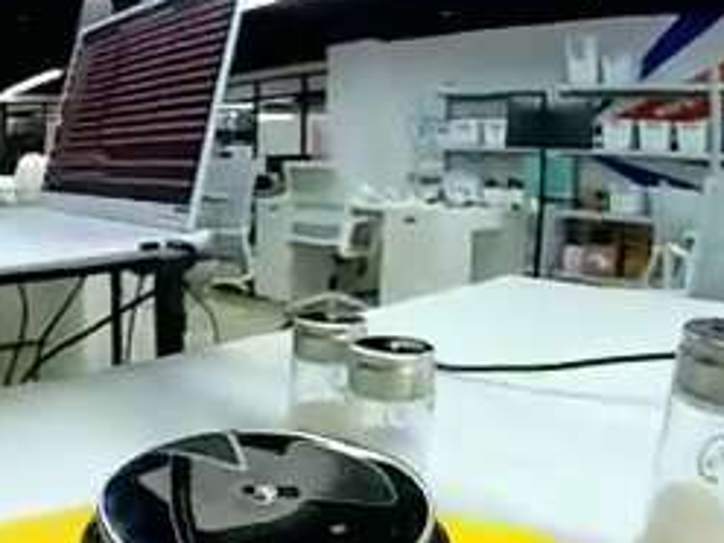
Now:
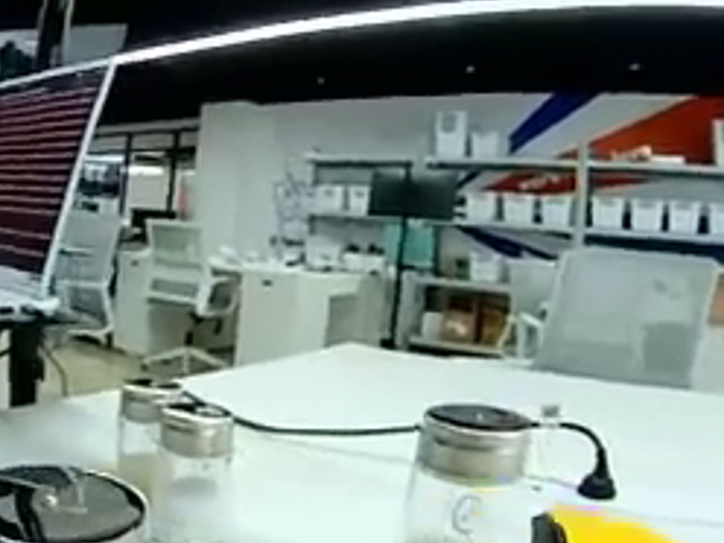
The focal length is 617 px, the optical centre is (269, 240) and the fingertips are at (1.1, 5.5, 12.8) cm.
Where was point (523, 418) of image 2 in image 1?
out of view
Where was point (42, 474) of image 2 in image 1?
[200, 444]
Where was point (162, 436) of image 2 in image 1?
[347, 378]
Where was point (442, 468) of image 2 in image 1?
[706, 396]
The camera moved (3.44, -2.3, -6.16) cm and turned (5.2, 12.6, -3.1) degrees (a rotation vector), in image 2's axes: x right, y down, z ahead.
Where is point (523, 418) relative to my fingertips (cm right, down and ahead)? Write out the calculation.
Match in image 1: out of view, so can't triangulate
Depth by eye ≈ 27.5 cm
Right of the camera ≈ 12.4 cm
Down from the camera ≈ 8.7 cm
Offset = (right, down, depth) − fingertips = (12.4, 8.7, 27.5) − (1.1, 5.5, 12.8) = (11.3, 3.2, 14.7) cm
Is that point where the fingertips would close? no
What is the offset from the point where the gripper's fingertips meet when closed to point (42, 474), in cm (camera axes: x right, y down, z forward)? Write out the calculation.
Match in image 1: (200, 444)
Lens distortion: too large to triangulate
Depth by eye ≈ 16.5 cm
Right of the camera ≈ -6.7 cm
Down from the camera ≈ 6.9 cm
Offset = (right, down, depth) − fingertips = (-6.7, 6.9, 16.5) − (1.1, 5.5, 12.8) = (-7.8, 1.4, 3.7) cm
Is that point where the fingertips would close? no
